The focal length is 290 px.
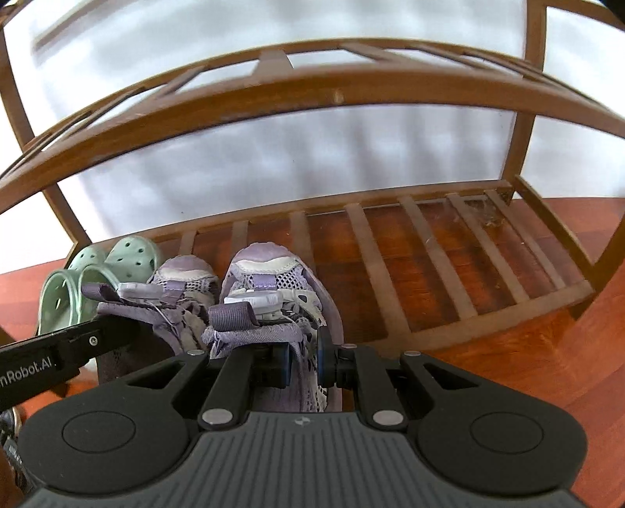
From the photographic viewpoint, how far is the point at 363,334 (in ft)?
0.94

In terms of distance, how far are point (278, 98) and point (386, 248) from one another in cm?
31.8

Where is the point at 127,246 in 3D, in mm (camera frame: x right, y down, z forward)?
(-196, -16, 279)

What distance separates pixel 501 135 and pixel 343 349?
0.43 metres

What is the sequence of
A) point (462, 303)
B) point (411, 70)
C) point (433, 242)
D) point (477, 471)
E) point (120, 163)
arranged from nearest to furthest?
point (477, 471) → point (411, 70) → point (462, 303) → point (433, 242) → point (120, 163)

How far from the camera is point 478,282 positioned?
12.30 inches

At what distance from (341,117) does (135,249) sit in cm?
28.4

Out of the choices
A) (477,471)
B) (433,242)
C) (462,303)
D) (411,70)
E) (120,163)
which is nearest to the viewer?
(477,471)

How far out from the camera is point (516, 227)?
0.30 metres

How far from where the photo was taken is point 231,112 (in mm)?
76

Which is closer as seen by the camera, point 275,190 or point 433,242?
point 433,242

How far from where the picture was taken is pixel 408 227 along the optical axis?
0.39 meters

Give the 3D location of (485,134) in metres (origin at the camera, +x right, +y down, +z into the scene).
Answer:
(0.262, -0.185, 0.335)

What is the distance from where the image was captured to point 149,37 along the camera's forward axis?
21.8cm

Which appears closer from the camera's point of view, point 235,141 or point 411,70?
point 411,70

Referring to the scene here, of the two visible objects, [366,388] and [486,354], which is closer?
[366,388]

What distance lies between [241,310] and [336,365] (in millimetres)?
36

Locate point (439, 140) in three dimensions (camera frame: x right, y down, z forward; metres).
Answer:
(0.185, -0.167, 0.345)

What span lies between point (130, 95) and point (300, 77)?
234 mm

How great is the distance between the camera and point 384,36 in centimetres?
24.3

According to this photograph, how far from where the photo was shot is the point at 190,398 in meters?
0.07

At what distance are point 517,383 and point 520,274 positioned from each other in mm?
158

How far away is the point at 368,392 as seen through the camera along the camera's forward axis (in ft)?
0.21
